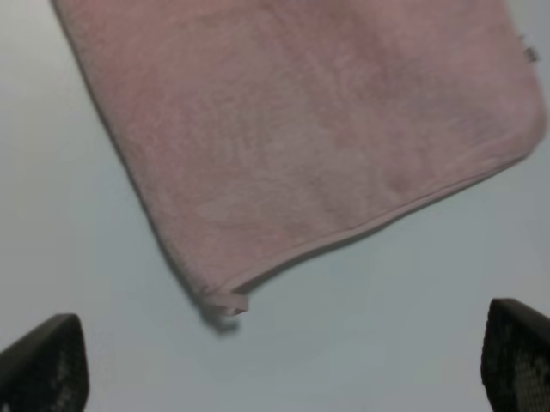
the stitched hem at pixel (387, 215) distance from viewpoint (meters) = 0.365
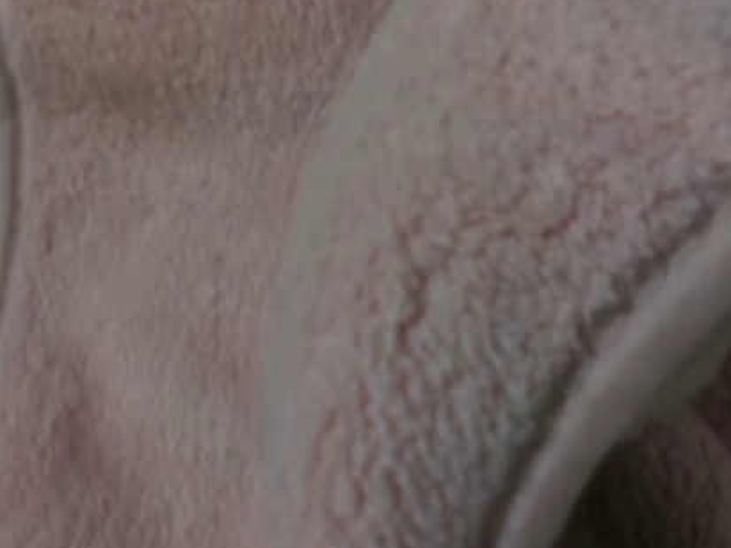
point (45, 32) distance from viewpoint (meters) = 0.211
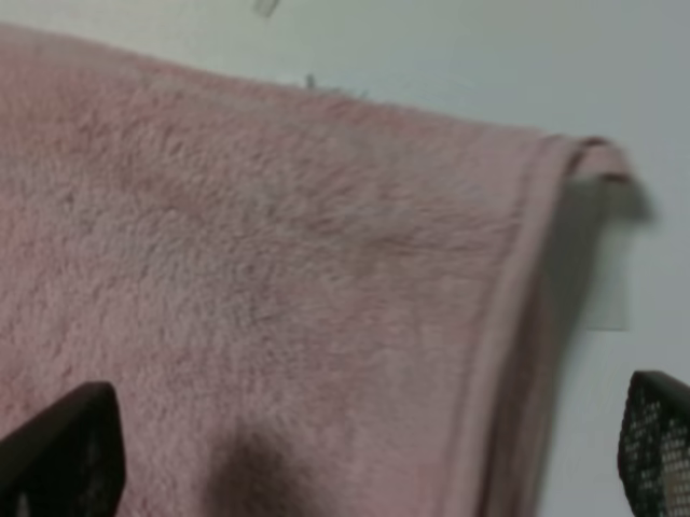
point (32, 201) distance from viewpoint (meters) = 0.158
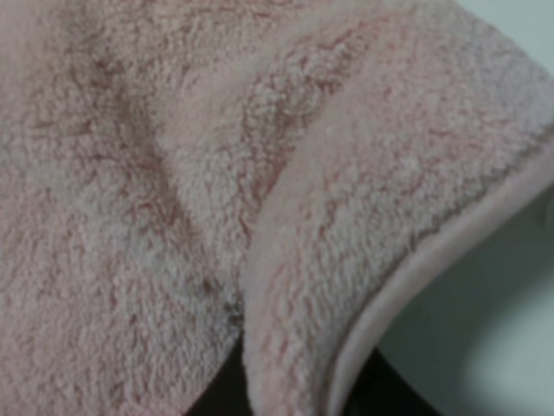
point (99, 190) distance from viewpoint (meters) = 0.123
